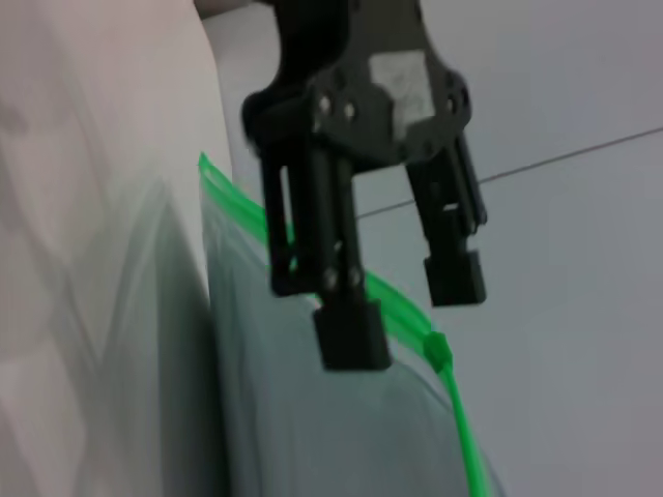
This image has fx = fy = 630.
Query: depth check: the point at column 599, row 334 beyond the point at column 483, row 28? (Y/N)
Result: N.
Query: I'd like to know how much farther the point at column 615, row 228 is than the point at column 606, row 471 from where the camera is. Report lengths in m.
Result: 0.077 meters.
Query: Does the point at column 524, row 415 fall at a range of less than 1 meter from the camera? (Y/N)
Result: Y.
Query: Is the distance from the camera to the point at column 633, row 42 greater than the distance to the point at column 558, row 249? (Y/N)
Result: Y.
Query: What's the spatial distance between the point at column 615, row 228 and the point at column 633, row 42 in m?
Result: 0.213 meters.
